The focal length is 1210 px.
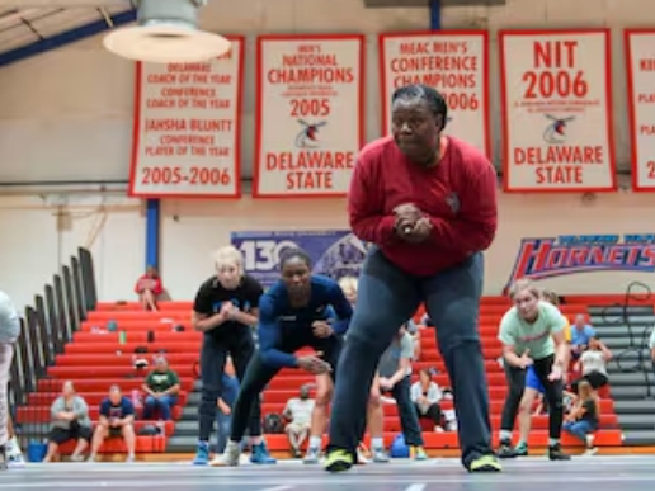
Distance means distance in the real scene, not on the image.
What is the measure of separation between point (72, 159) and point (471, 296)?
18785 millimetres

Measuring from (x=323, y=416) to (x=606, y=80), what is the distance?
42.3 ft

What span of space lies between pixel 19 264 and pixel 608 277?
1063 centimetres

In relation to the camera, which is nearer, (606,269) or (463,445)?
(463,445)

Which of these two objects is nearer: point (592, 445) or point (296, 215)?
point (592, 445)

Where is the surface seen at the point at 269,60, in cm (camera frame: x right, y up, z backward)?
(-100, 324, -2129)

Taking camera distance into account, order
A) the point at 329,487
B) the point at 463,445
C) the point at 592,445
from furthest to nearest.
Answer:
1. the point at 592,445
2. the point at 463,445
3. the point at 329,487

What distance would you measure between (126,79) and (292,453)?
10269 mm

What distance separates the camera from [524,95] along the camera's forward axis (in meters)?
20.5

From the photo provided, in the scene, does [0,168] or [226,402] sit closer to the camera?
[226,402]

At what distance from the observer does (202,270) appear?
21.9 meters

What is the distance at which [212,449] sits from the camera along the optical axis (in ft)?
31.2

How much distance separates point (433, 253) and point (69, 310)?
54.9 ft

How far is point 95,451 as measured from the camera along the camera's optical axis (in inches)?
579

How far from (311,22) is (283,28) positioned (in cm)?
52

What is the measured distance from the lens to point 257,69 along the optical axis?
21.3 metres

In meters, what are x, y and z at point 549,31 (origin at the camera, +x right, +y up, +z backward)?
(3.86, 3.75, -20.88)

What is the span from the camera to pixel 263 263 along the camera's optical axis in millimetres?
21685

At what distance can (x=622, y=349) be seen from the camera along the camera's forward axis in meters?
18.9

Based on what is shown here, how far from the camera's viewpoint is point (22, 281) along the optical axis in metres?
22.6

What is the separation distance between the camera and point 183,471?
19.9 feet

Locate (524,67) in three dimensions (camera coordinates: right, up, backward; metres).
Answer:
(3.40, 3.07, -20.67)

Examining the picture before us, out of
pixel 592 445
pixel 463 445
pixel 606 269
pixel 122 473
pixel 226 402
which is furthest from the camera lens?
pixel 606 269
